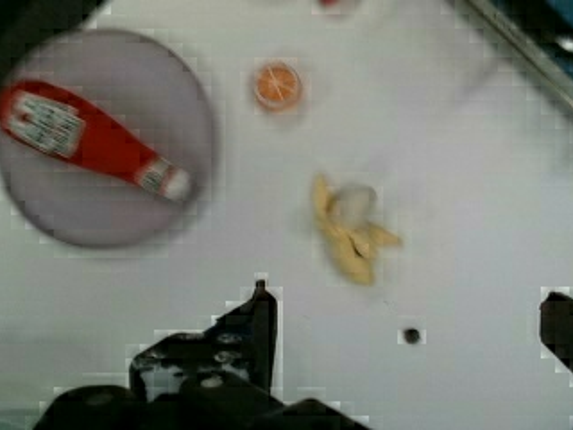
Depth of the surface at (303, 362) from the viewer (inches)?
24.3 inches
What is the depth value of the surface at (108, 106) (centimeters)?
59.0 centimeters
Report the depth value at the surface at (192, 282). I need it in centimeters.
61.3 centimeters
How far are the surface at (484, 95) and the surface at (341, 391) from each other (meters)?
0.369 meters
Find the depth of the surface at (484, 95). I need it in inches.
24.4 inches
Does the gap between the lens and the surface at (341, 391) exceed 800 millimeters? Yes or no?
no
